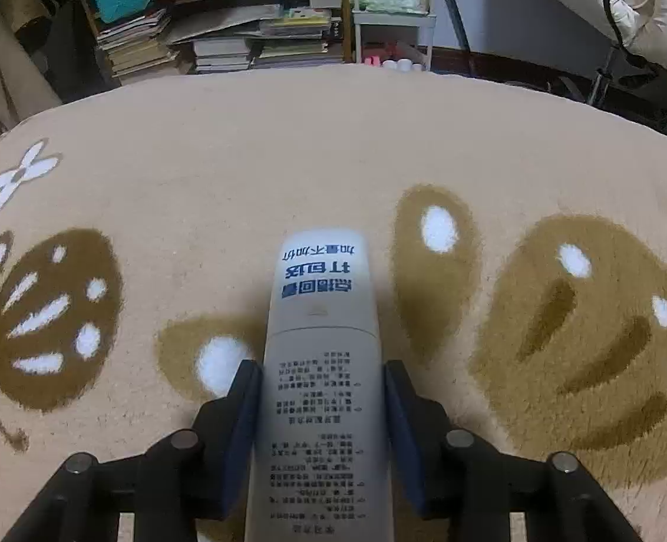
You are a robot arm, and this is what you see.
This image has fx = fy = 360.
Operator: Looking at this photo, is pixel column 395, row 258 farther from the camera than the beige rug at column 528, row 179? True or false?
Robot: false
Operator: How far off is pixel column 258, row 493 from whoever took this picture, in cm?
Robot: approximately 8.6 cm
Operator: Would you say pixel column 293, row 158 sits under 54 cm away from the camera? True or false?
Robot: true
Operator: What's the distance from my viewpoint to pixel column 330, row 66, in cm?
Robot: approximately 29.4 cm
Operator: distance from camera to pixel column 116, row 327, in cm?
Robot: approximately 15.7 cm
